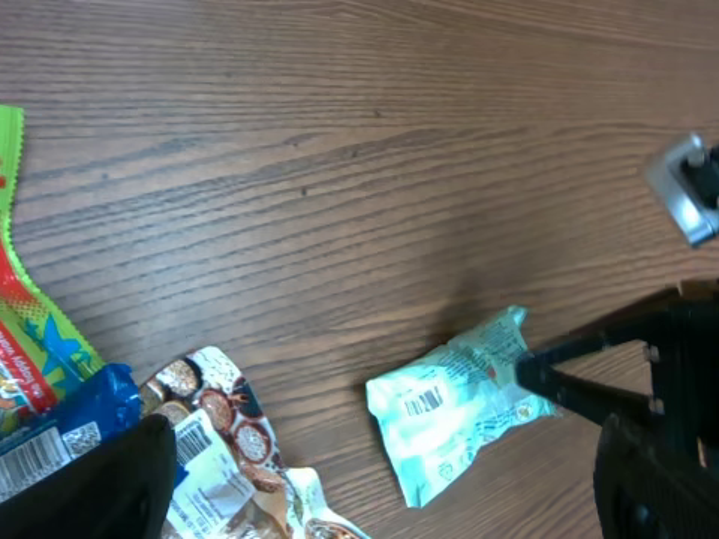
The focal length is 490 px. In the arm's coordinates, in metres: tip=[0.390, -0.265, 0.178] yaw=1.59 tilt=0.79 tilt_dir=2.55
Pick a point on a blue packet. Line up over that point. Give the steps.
Blue packet: pixel (99, 412)
Going straight down, the gripper lands at: (207, 386)
Gap right in the image: about -0.046 m
Gap up in the image: about -0.008 m
Image right, in the arm's axes = (cos(yaw), sin(yaw)) = (cos(1.59), sin(1.59)) = (-0.019, 1.000)
Image up, in the arm's axes = (-sin(yaw), cos(yaw)) = (-1.000, -0.019)
Move = gap right * image right + gap up * image up = -0.046 * (-0.019, 1.000) + (-0.008) * (-1.000, -0.019) = (0.009, -0.046) m
Goal = tip + move = (0.390, -0.265) + (0.009, -0.046) = (0.399, -0.311) m
Length of the move = sqrt(0.009^2 + (-0.046)^2) = 0.047 m
Lined up to begin with (within 0.02 m)? 0.047 >= 0.02, so no
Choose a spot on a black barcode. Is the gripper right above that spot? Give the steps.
Black barcode: pixel (426, 403)
Going straight down, the gripper lands at: (207, 386)
Gap right in the image: about 0.120 m
Gap up in the image: about -0.011 m
Image right, in the arm's axes = (cos(yaw), sin(yaw)) = (cos(1.59), sin(1.59)) = (-0.019, 1.000)
Image up, in the arm's axes = (-sin(yaw), cos(yaw)) = (-1.000, -0.019)
Move = gap right * image right + gap up * image up = 0.120 * (-0.019, 1.000) + (-0.011) * (-1.000, -0.019) = (0.009, 0.120) m
Goal = tip + move = (0.390, -0.265) + (0.009, 0.120) = (0.399, -0.145) m
Length of the move = sqrt(0.009^2 + 0.120^2) = 0.120 m
Lined up (within 0.02 m)? 0.120 >= 0.02, so no
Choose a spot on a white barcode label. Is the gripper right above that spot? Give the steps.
White barcode label: pixel (36, 458)
Going straight down, the gripper lands at: (207, 386)
Gap right in the image: about -0.065 m
Gap up in the image: about -0.023 m
Image right, in the arm's axes = (cos(yaw), sin(yaw)) = (cos(1.59), sin(1.59)) = (-0.019, 1.000)
Image up, in the arm's axes = (-sin(yaw), cos(yaw)) = (-1.000, -0.019)
Move = gap right * image right + gap up * image up = -0.065 * (-0.019, 1.000) + (-0.023) * (-1.000, -0.019) = (0.024, -0.065) m
Goal = tip + move = (0.390, -0.265) + (0.024, -0.065) = (0.414, -0.330) m
Length of the move = sqrt(0.024^2 + (-0.065)^2) = 0.069 m
Lined up (within 0.02 m)? 0.069 >= 0.02, so no
